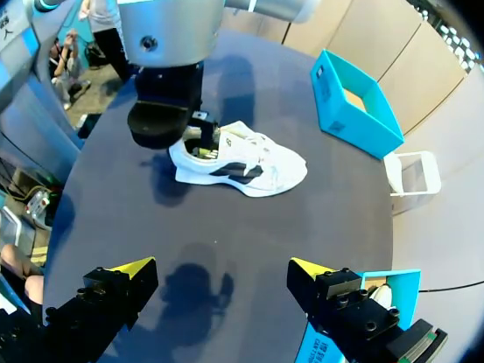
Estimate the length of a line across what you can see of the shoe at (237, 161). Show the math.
Physical span ≈ 12.8 cm
Edge pixels: (232, 187), (245, 124)
Span in the image = √((245 − 232)² + (187 − 124)²) = 64 px
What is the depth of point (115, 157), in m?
0.38
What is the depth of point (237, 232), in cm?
36.3
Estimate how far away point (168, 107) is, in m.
0.19
